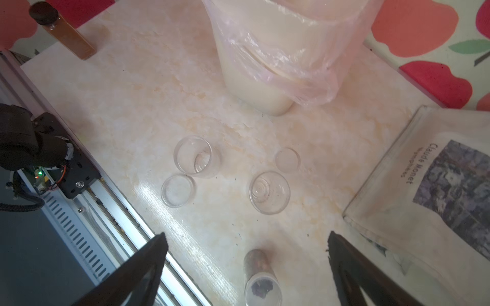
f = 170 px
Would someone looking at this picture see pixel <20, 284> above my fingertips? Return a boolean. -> False.
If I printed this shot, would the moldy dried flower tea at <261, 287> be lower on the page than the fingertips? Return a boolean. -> True.
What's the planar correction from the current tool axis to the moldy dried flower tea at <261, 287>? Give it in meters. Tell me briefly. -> Translate 0.021m right and 0.197m down.
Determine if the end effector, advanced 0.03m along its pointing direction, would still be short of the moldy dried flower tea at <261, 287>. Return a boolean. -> true
